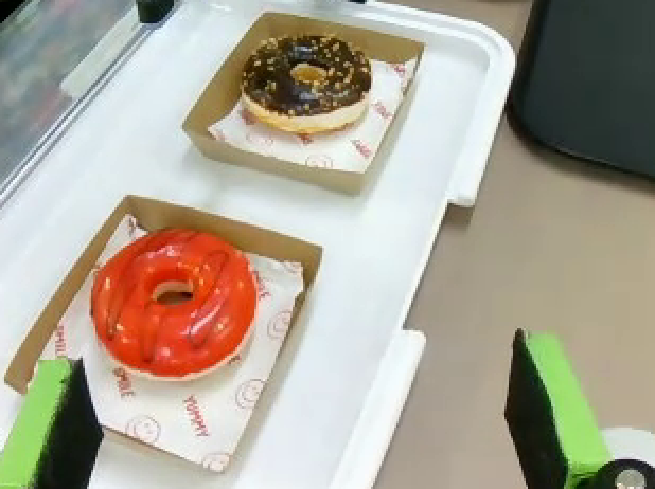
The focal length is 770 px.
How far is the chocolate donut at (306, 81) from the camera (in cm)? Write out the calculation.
Real span ≈ 9.1 cm
Edges: (242, 84), (369, 84)
Span in the image = 369 - 242 = 127 px
Distance from the camera = focal length × real span / span in the image = 770 × 9.1 / 127 = 55.2 cm
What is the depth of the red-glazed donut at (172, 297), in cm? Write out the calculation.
Real span ≈ 9.3 cm
Edges: (92, 303), (255, 303)
Span in the image = 255 - 92 = 163 px
Distance from the camera = focal length × real span / span in the image = 770 × 9.3 / 163 = 43.9 cm
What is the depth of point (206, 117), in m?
0.536
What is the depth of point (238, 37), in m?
0.625
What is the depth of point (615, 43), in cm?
58.9
